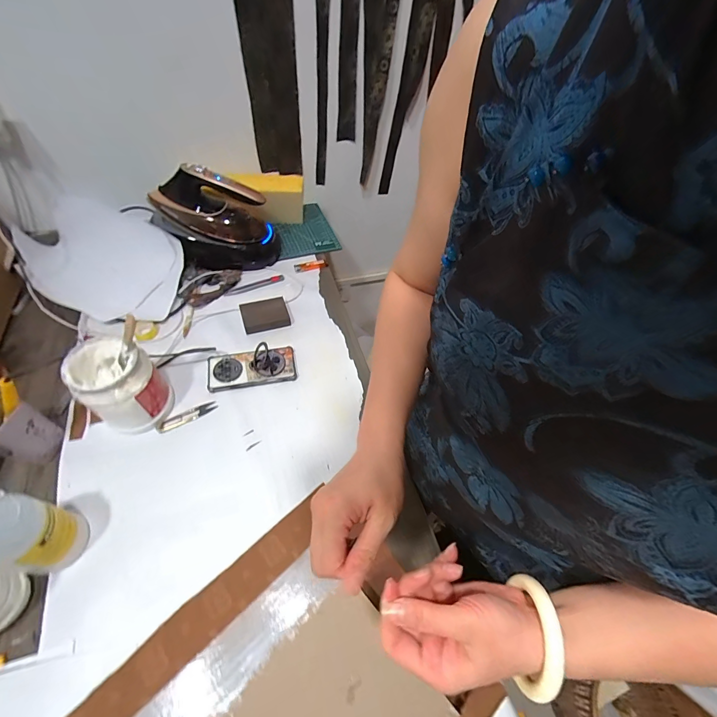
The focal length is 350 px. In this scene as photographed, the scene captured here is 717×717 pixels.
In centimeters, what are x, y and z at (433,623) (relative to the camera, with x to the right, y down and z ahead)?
(5.7, 20.3, 26.5)

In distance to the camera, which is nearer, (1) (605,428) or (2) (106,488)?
(1) (605,428)

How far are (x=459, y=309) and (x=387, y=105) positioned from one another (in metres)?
0.93

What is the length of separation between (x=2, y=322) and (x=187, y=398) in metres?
0.46

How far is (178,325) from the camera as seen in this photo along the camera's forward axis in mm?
786

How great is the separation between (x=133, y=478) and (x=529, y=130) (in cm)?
69.4

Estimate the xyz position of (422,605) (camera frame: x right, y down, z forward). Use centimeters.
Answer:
(5.0, 19.5, 27.3)

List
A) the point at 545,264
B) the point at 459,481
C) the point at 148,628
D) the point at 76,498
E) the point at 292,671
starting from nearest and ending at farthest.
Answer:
the point at 545,264
the point at 459,481
the point at 292,671
the point at 148,628
the point at 76,498

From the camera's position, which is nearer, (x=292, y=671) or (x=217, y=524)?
(x=292, y=671)

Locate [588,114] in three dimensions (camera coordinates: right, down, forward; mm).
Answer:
(106, -112, 159)

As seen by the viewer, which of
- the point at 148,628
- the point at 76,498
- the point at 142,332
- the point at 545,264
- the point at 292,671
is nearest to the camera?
the point at 545,264

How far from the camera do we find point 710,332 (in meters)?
0.14

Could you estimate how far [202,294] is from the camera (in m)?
0.84

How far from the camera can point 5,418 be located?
20.37 inches

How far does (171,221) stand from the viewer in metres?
0.90

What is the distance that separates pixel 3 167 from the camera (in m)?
0.83

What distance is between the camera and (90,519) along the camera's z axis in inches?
21.35

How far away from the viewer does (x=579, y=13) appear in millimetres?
156

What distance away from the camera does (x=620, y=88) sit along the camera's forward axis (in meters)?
0.15

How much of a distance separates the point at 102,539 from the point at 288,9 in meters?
1.41

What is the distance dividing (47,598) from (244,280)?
2.283 feet

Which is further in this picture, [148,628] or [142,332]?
[142,332]

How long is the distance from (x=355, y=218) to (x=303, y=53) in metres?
0.54
